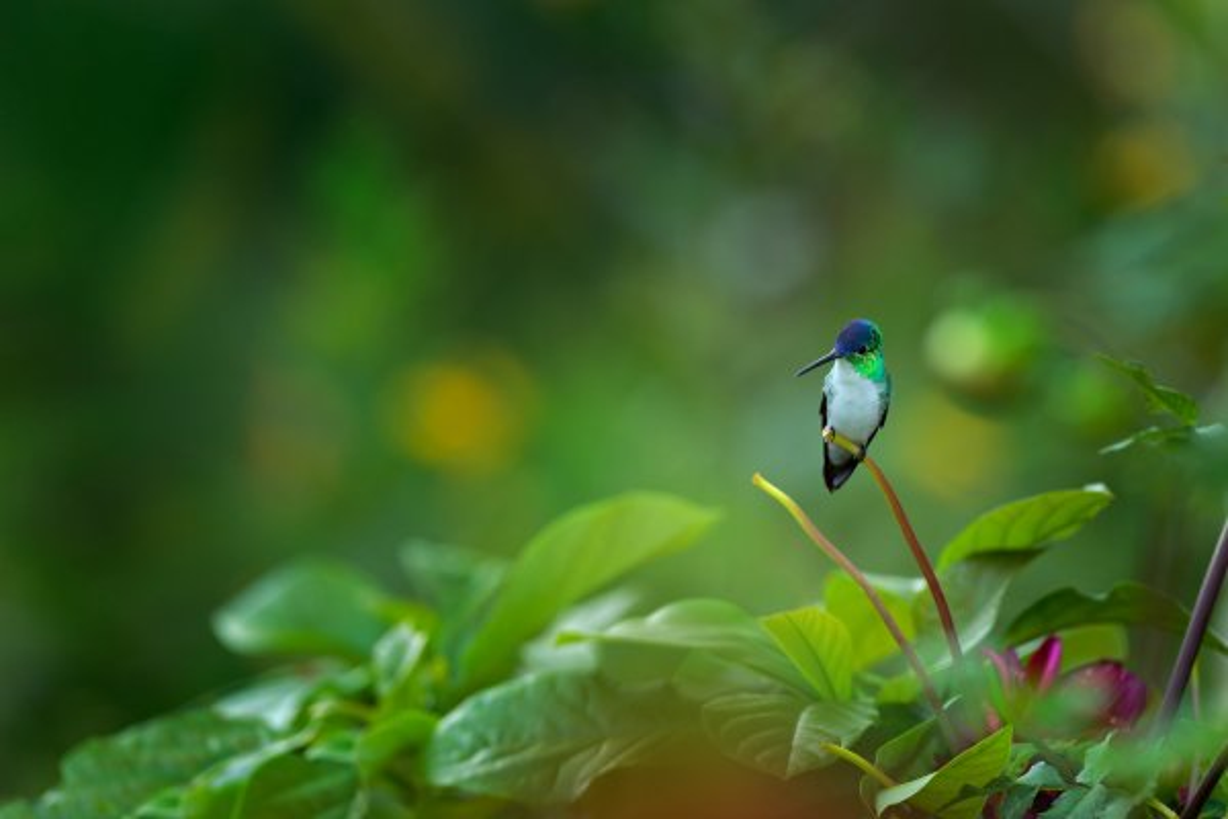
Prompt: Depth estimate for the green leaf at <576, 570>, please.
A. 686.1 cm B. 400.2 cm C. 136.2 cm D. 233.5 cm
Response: C

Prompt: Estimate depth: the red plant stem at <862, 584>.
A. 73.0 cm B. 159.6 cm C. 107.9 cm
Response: C

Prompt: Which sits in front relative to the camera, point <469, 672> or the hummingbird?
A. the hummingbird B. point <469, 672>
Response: A

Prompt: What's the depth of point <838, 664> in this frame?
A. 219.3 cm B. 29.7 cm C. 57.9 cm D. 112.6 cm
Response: D

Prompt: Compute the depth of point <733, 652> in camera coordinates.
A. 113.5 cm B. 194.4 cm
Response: A

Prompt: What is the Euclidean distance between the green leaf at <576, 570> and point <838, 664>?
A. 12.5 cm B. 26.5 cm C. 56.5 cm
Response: B

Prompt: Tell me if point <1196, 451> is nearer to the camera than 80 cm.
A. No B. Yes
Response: A

